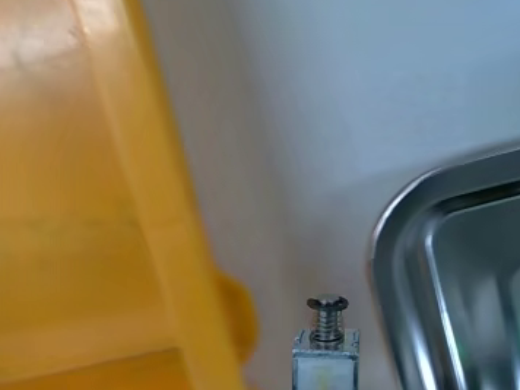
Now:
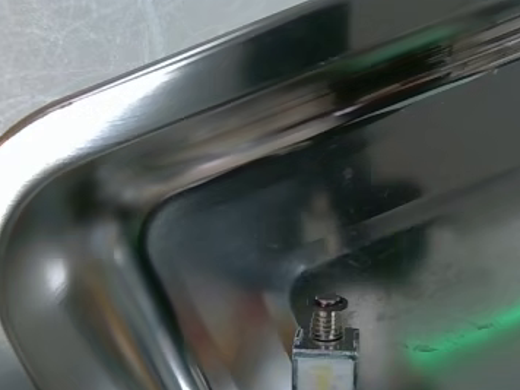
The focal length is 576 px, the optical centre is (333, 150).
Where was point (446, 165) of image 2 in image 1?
out of view
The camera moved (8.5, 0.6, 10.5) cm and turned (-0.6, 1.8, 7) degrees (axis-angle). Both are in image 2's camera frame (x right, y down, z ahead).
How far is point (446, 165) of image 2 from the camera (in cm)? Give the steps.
Same point in image 1: out of view, so can't triangulate
Depth by eye ≈ 14.1 cm
